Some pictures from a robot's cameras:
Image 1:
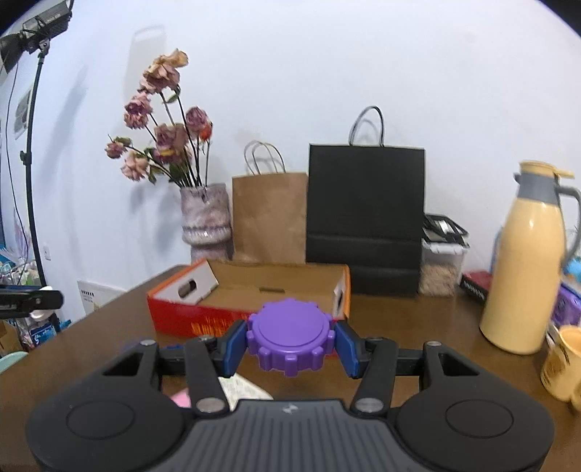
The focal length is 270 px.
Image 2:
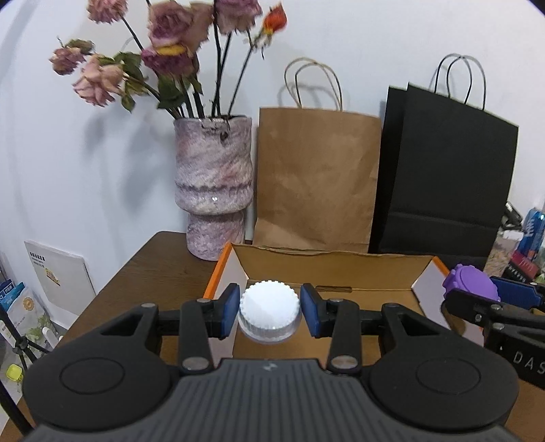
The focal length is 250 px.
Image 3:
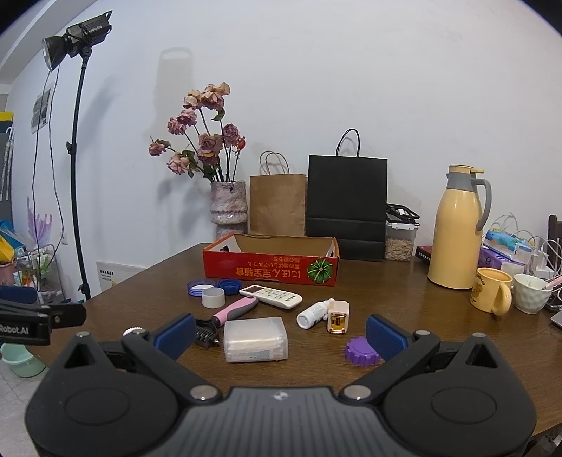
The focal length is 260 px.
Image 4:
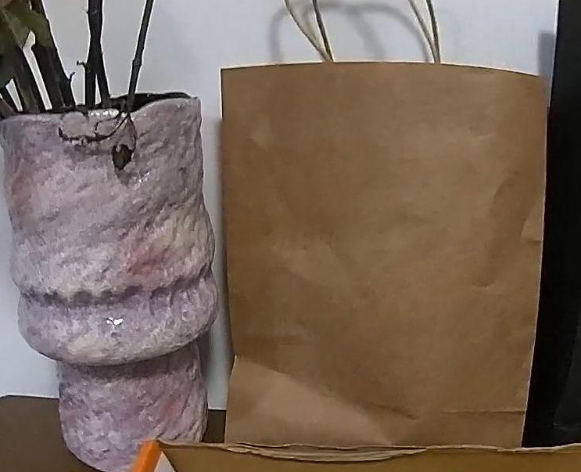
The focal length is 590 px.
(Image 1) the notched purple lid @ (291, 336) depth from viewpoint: 5in
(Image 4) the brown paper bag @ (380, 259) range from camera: 14in
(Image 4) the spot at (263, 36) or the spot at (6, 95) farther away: The spot at (263, 36)
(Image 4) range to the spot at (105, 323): 12in
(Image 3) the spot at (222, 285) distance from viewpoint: 21in
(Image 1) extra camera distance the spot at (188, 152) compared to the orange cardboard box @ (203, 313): 9in
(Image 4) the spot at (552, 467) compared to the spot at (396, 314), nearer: The spot at (552, 467)
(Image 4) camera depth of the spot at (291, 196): 14in
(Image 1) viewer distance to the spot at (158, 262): 34in
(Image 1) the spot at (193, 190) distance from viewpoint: 24in
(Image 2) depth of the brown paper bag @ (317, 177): 15in
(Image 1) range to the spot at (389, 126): 22in
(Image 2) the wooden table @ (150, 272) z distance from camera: 15in
